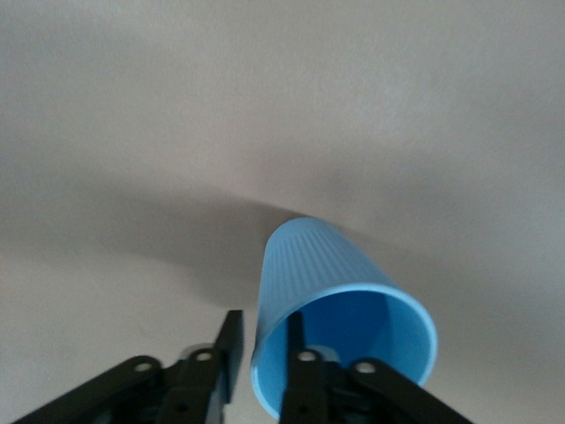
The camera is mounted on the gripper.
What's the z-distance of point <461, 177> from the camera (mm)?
approximately 231 millimeters
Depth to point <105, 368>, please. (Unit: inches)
approximately 9.9 inches
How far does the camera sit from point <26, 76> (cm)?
approximately 18.0 centimeters
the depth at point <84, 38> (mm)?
approximately 177 millimeters
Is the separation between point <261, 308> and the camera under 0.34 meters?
yes
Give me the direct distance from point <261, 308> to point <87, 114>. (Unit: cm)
approximately 14.6 centimeters
